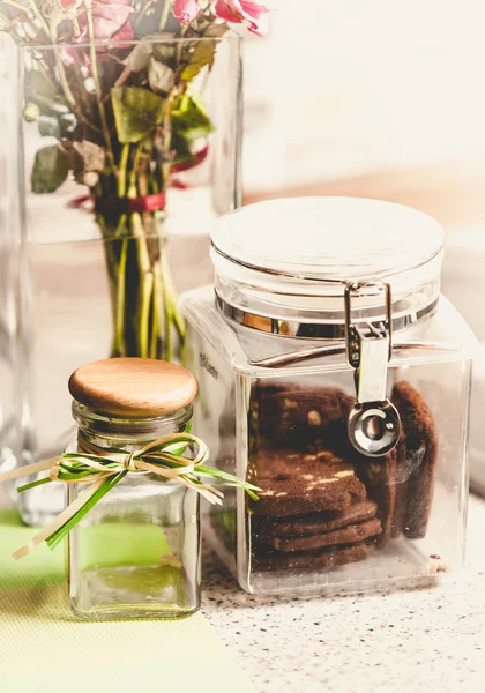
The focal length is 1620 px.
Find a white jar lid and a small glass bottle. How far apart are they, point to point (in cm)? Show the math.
White jar lid: pixel (325, 260), depth ≈ 67.6 cm
Small glass bottle: pixel (141, 506), depth ≈ 69.7 cm
Difference in the image plane ≈ 13.0 cm
Depth difference = 69.7 − 67.6 = 2.1 cm
Straight-line distance = √(difference in the image plane² + depth difference²) = √(13.0² + 2.1²) = 13.2 cm
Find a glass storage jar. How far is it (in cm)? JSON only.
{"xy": [334, 395], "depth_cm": 68.6}
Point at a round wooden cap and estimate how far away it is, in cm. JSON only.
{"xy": [133, 387], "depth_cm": 66.7}
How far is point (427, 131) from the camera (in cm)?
86.8
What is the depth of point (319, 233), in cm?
70.8
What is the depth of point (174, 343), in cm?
78.2
